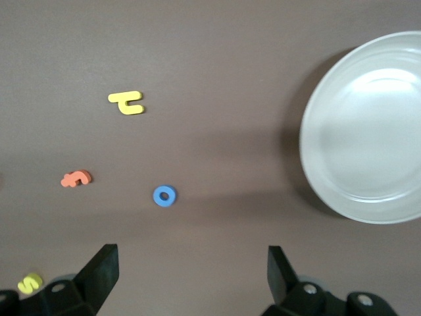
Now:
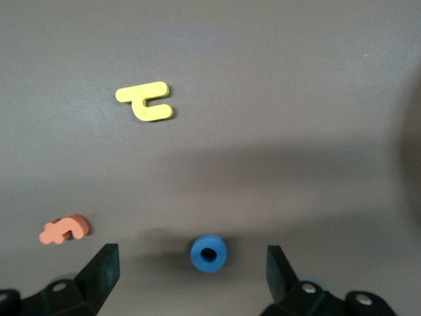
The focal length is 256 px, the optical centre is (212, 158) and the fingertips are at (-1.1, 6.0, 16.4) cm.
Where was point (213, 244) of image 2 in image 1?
[167, 190]
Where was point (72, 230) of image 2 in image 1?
[81, 179]
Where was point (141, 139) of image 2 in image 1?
[124, 125]
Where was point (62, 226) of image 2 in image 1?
[74, 176]
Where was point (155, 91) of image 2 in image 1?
[133, 97]
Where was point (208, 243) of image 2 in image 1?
[164, 189]
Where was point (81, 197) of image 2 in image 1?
[86, 159]
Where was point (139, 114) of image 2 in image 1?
[122, 110]
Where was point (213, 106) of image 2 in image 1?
[169, 106]
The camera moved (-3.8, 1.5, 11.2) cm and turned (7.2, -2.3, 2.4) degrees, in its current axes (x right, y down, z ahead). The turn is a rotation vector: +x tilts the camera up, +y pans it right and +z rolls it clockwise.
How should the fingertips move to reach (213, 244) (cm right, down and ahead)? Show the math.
In image 1: (167, 190)
Lens distortion: small
With the camera's turn undone = (167, 190) rotated by (-7.2, 2.3, -2.4) degrees = (179, 225)
Parallax in x = 179 - 213 = -34 px
Pixels from centre = 179 - 212 = -33 px
Depth = (focal length × move right - pixels from centre × move ahead) / parallax = (256 × (-3.8) - (-33) × 11.2) / (-34) = (-972.8 - (-369.6)) / (-34) = -603.2 / (-34) = 17.7 cm
Right of the camera = (x - centre x) × depth / focal length = (213 - 212) × 17.7 / 256 = 0.1 cm
Down from the camera = (y - centre y) × depth / focal length = (244 - 158) × 17.7 / 256 = 5.9 cm
From the fingertips = (right, down, depth) - fingertips = (0.1, 5.9, 17.7) - (-1.1, 6.0, 16.4) = (1.2, -0.1, 1.3) cm
Between the fingers? maybe
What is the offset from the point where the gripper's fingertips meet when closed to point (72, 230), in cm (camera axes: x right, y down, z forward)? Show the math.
In image 1: (81, 179)
Lens distortion: small
With the camera's turn undone = (81, 179) rotated by (-7.2, 2.3, -2.4) degrees = (93, 216)
Parallax in x = 93 - 72 = 21 px
Pixels from centre = 93 - 212 = -119 px
Depth = (focal length × move right - pixels from centre × move ahead) / parallax = (256 × (-3.8) - (-119) × 11.2) / 21 = (-972.8 - (-1332.8)) / 21 = 360 / 21 = 17.1 cm
Right of the camera = (x - centre x) × depth / focal length = (72 - 212) × 17.1 / 256 = -9.4 cm
Down from the camera = (y - centre y) × depth / focal length = (230 - 158) × 17.1 / 256 = 4.8 cm
From the fingertips = (right, down, depth) - fingertips = (-9.4, 4.8, 17.1) - (-1.1, 6.0, 16.4) = (-8.3, -1.2, 0.7) cm
Between the fingers? no
